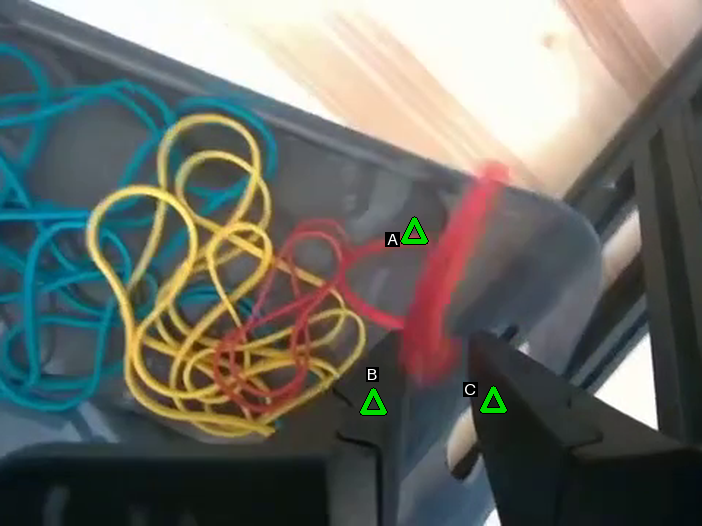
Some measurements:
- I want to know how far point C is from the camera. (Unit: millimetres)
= 85
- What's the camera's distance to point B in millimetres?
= 71
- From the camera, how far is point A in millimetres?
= 196
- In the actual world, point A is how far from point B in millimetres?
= 131
